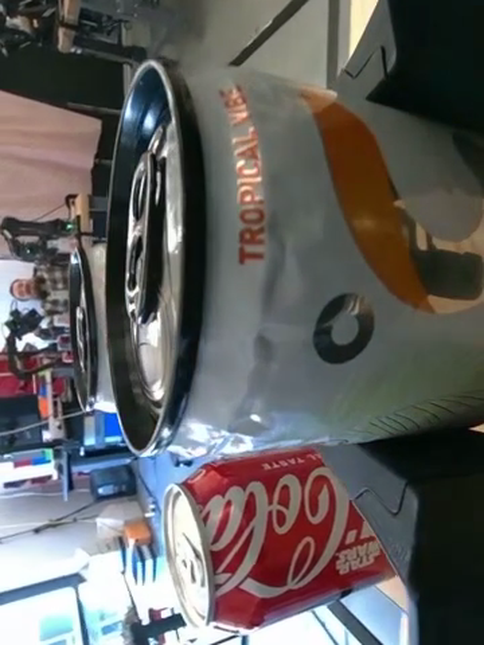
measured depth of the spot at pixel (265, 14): 2.31 m.
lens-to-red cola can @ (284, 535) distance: 0.15 m.
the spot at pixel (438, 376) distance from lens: 0.07 m.
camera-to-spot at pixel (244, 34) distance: 2.53 m.
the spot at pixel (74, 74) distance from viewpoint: 3.67 m.
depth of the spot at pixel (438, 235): 0.06 m.
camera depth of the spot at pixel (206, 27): 2.99 m.
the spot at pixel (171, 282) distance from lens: 0.07 m.
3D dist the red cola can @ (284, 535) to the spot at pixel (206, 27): 3.50 m.
